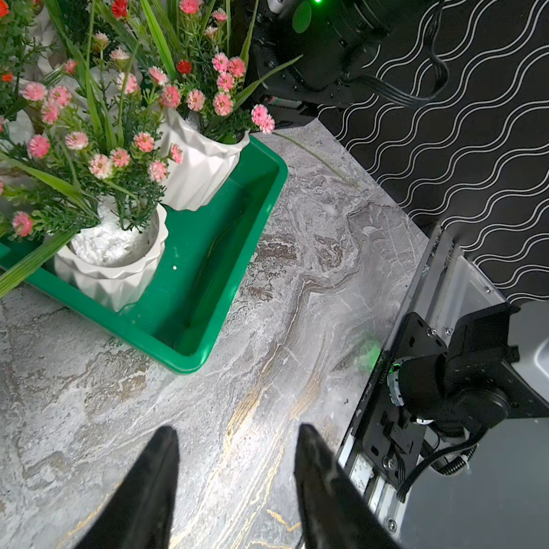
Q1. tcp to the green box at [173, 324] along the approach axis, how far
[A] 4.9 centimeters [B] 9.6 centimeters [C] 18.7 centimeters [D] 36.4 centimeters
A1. C

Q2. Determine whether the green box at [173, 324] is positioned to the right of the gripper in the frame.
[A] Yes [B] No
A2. B

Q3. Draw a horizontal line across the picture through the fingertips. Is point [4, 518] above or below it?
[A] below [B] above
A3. A

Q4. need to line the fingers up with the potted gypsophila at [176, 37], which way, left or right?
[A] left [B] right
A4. A

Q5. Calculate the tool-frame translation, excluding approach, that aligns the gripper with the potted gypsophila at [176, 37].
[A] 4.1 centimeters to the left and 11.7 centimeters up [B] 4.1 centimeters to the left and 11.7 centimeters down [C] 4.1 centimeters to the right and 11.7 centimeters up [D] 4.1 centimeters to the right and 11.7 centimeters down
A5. A

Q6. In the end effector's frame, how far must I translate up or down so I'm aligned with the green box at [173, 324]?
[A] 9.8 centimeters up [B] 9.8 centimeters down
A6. B

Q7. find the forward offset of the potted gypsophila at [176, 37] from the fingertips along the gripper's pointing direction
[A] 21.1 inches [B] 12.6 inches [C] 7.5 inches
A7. C

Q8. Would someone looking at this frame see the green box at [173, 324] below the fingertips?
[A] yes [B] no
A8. B

